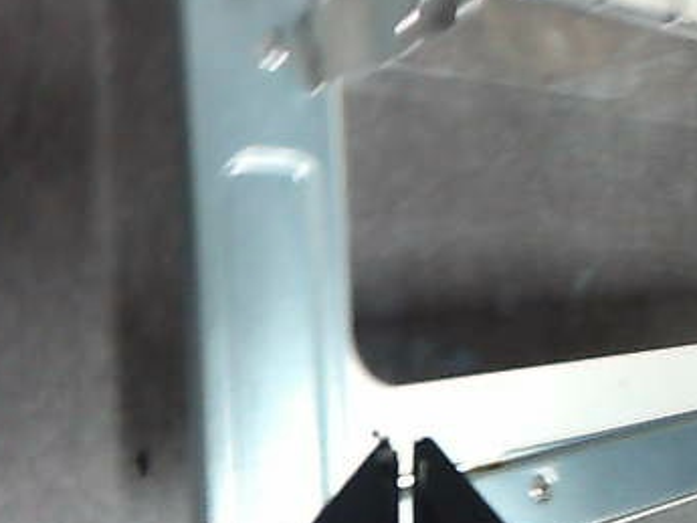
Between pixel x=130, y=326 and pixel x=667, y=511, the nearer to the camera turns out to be pixel x=130, y=326.
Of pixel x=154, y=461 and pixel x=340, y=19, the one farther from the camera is pixel x=154, y=461.
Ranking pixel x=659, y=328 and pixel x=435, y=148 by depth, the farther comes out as pixel x=659, y=328.
